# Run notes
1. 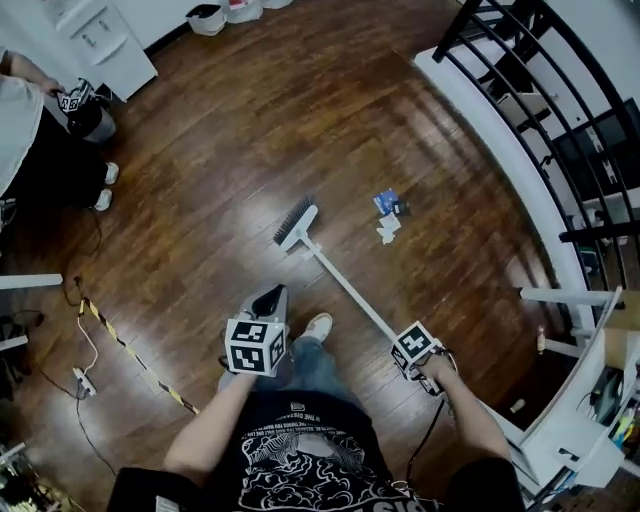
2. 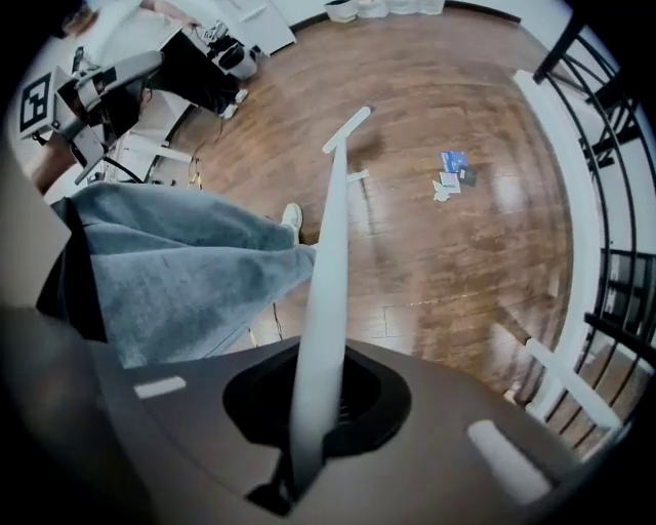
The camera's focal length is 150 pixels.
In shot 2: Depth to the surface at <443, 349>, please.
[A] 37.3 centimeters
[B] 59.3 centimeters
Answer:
B
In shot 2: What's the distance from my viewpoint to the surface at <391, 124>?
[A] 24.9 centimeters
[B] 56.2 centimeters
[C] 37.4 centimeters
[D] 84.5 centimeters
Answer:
B
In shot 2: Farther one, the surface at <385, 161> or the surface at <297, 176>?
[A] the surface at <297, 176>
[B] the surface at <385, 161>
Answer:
A
